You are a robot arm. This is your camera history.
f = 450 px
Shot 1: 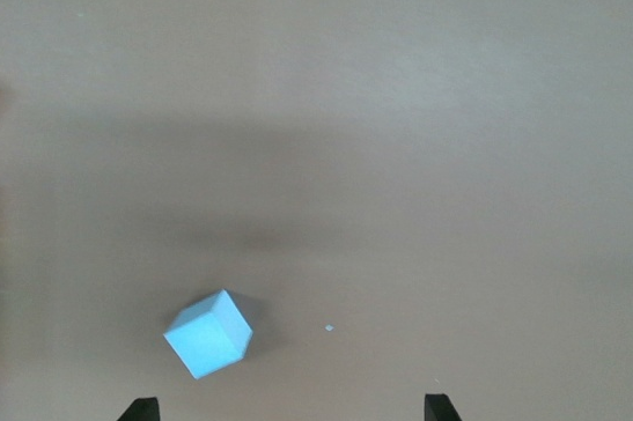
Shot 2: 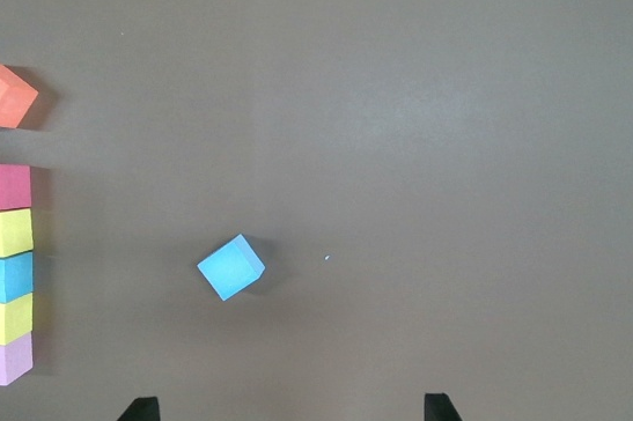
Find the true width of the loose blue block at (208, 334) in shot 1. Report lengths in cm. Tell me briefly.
Roughly 8.1 cm.

